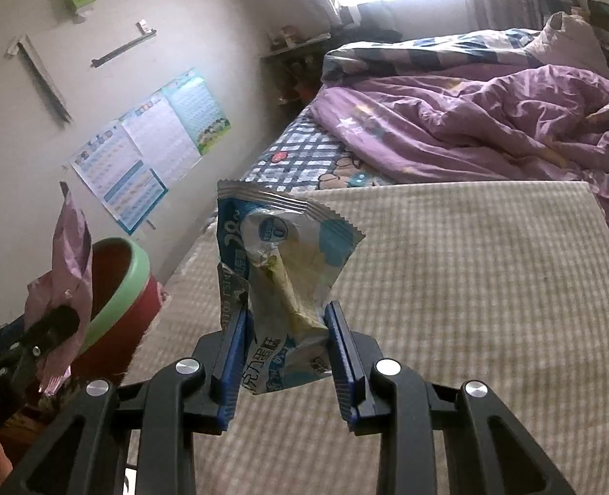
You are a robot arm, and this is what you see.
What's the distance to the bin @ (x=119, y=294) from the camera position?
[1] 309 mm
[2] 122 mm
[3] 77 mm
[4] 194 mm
[1] 309 mm
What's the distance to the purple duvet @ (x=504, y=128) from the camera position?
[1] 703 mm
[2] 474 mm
[1] 703 mm
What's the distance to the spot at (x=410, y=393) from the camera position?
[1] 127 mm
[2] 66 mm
[2] 66 mm
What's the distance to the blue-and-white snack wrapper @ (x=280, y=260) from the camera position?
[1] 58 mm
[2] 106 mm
[2] 106 mm
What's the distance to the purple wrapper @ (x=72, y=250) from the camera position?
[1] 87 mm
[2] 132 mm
[2] 132 mm
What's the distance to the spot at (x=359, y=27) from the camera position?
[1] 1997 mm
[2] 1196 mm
[1] 1997 mm
